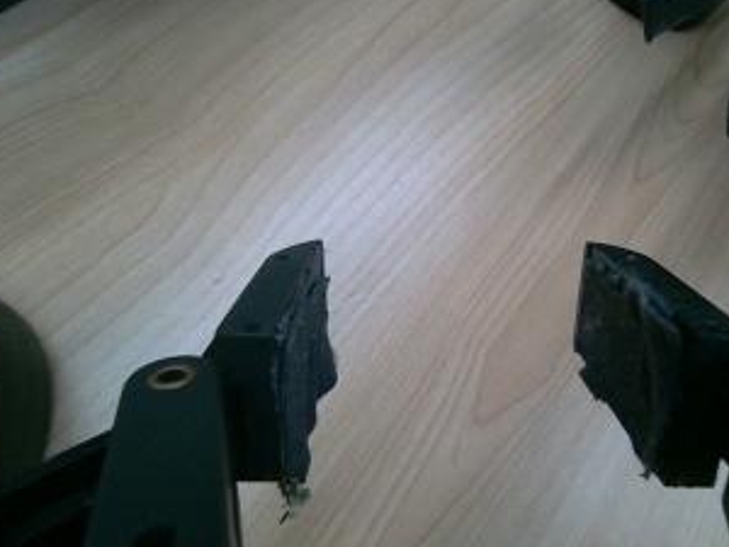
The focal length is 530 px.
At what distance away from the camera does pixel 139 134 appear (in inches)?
7.53

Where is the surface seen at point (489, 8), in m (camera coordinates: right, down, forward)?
(0.059, -0.125, 0.243)

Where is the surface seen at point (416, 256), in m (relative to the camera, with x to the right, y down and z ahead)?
(0.019, -0.006, 0.188)

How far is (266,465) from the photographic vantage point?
3.03 inches

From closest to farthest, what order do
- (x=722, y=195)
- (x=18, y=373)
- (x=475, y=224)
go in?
1. (x=18, y=373)
2. (x=475, y=224)
3. (x=722, y=195)

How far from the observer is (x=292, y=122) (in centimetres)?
20.2

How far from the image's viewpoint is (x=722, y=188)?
22.3 centimetres

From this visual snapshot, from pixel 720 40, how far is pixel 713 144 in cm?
7.3

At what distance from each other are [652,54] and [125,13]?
0.24 m

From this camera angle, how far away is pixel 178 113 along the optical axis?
197 mm

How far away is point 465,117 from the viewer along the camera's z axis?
0.707 feet

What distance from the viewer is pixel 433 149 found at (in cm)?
20.7

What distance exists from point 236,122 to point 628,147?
0.541 feet

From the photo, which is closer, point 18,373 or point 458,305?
point 18,373

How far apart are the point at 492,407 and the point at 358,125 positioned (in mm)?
117

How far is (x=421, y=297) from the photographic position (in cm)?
18.2

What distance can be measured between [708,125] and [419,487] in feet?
0.70

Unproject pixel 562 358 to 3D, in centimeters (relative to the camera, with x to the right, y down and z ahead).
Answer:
(7.0, 3.0, 18.1)

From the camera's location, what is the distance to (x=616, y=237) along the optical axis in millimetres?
204

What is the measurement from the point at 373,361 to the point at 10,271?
115 mm

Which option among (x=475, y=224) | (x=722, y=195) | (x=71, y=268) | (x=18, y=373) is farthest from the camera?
(x=722, y=195)

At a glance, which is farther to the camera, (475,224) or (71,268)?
(475,224)

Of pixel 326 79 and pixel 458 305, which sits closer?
pixel 458 305
